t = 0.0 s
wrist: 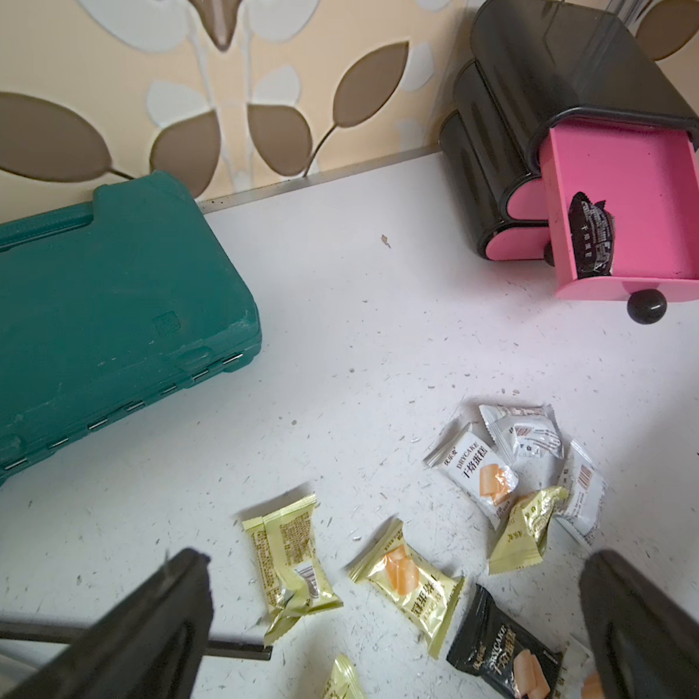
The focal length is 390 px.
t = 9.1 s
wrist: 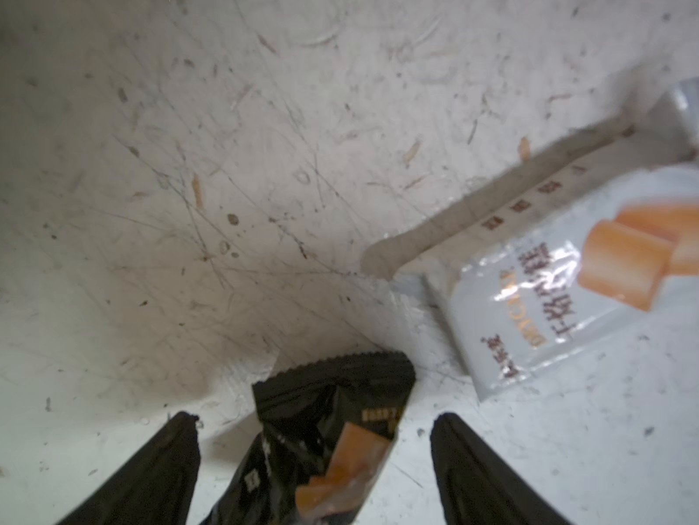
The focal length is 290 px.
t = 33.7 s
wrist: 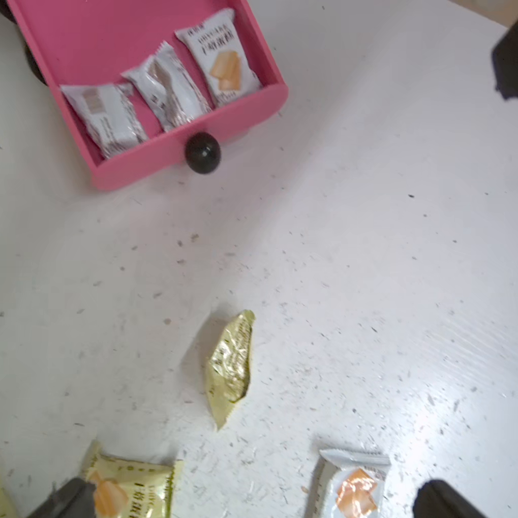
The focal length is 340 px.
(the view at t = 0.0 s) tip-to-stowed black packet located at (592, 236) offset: 0.169 meters right; 0.016 meters up; 0.281 meters forward
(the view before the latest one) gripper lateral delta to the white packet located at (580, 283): 0.071 meters right
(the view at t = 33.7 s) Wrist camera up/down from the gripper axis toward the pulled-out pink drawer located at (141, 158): up
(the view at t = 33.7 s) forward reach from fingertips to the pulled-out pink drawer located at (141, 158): 0.232 meters
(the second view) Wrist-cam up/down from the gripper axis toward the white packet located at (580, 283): up
